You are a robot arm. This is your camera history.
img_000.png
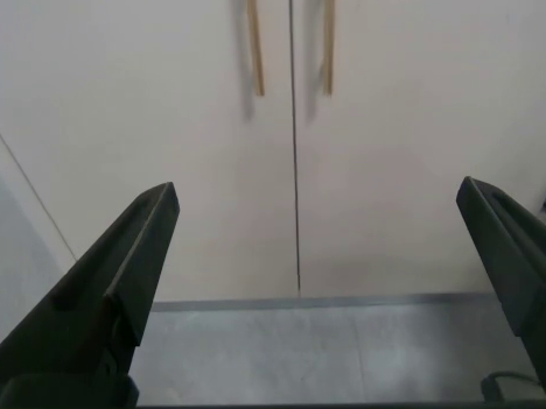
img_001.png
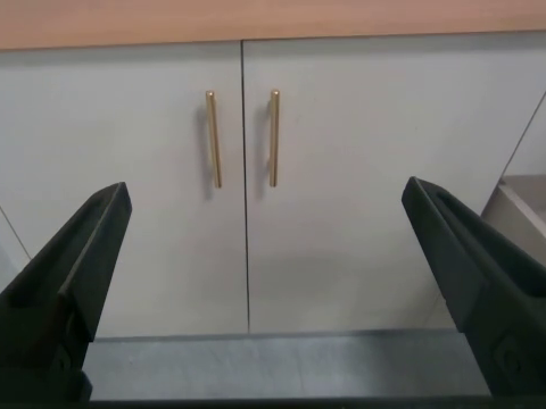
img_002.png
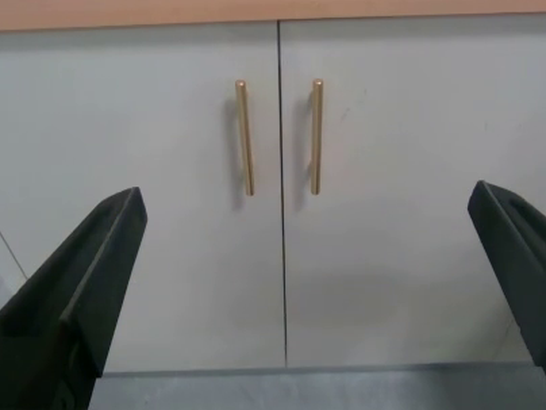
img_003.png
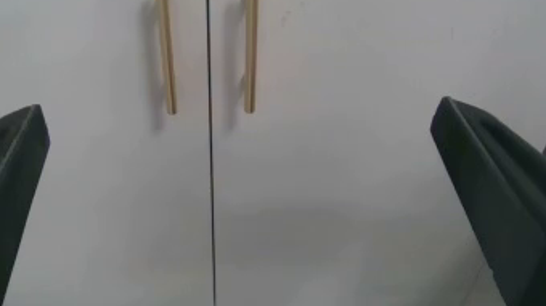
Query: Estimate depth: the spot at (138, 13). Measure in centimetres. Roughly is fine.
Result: 45 cm.
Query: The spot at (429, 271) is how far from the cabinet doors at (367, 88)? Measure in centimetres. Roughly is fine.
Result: 37 cm.
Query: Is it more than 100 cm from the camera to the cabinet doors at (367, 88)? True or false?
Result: False.
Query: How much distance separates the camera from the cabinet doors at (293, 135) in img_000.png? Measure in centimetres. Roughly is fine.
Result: 50 cm.
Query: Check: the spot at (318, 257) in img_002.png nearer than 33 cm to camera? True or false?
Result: False.
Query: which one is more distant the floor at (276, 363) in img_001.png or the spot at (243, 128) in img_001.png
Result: The floor at (276, 363) in img_001.png.
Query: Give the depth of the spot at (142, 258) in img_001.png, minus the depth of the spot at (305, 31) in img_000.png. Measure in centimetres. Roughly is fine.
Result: 22 cm.
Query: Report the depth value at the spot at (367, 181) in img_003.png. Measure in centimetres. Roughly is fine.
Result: 65 cm.
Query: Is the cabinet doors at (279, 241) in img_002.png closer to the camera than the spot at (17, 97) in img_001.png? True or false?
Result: False.
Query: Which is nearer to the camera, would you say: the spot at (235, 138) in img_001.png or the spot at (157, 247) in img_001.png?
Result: The spot at (235, 138) in img_001.png.
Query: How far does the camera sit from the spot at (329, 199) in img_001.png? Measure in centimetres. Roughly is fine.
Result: 58 cm.
